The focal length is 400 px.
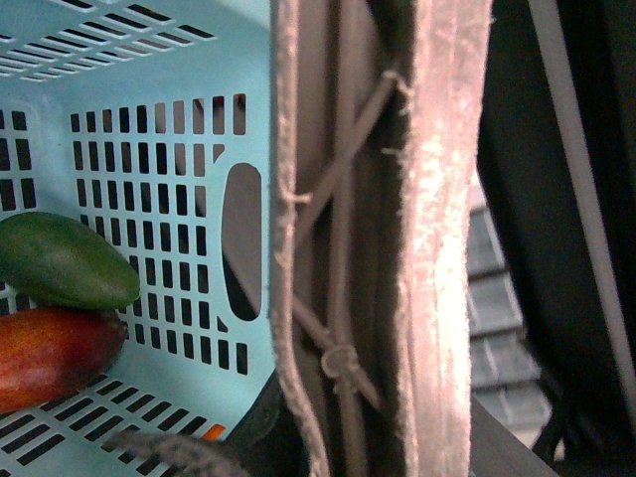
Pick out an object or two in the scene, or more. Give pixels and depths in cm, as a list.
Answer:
- basket wall (180, 59): 22.0 cm

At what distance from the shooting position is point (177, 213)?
27.8 centimetres

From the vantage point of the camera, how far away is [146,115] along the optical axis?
0.871 ft

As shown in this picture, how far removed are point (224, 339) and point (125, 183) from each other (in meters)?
0.134

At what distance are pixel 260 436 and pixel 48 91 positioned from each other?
306mm

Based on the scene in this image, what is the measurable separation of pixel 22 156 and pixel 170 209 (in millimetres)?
114

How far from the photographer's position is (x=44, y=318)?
25.7 centimetres

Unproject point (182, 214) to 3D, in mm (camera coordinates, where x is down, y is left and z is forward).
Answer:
(-21, 95, 277)

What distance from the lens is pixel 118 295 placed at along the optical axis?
0.914ft

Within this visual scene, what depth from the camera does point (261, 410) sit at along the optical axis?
0.074 metres

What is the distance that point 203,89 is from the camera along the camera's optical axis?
24.3cm

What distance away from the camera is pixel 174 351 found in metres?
0.300

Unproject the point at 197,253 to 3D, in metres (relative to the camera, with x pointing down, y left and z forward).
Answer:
(0.007, 0.085, 0.281)

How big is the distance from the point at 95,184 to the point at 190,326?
0.417ft

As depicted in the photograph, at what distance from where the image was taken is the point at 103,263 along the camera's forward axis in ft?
0.899
